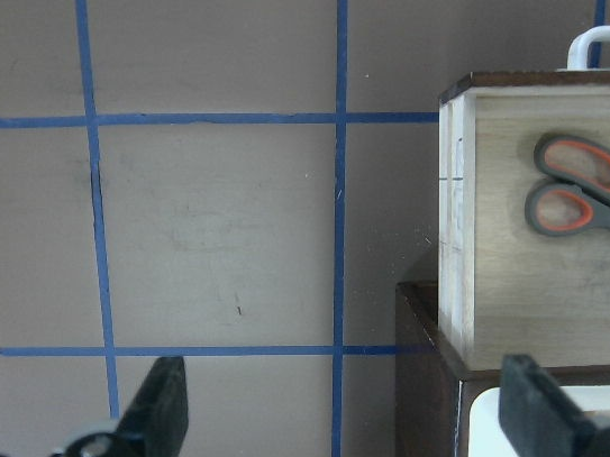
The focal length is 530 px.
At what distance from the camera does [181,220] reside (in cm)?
51.7

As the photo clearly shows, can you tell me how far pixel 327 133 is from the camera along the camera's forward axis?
50.2 cm

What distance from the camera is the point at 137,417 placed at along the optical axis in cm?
11.0

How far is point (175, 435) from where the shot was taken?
0.426 feet

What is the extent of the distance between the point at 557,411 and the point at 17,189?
1.725 feet

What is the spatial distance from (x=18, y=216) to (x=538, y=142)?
0.474m

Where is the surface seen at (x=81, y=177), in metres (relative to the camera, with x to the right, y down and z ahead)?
(-0.216, -0.049, 0.509)

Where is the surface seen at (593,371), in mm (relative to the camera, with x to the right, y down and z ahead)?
(182, 90, 330)

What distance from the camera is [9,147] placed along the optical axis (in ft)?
1.650

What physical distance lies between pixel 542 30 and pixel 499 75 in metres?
0.207

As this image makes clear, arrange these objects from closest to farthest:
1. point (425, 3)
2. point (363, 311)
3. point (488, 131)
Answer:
point (488, 131) → point (425, 3) → point (363, 311)

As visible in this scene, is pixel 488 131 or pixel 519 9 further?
pixel 519 9

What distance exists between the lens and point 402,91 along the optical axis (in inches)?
19.50

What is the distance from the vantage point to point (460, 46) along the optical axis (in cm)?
48.8

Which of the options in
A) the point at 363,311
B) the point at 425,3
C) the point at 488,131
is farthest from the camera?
the point at 363,311

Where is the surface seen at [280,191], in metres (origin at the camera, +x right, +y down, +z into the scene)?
(-0.024, -0.036, 0.512)

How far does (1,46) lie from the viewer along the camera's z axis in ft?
1.595

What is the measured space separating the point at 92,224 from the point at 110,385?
0.564 ft

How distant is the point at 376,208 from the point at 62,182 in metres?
0.307

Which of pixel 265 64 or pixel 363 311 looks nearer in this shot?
pixel 265 64

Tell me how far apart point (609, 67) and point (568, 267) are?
219mm

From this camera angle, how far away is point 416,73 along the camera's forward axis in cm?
49.2
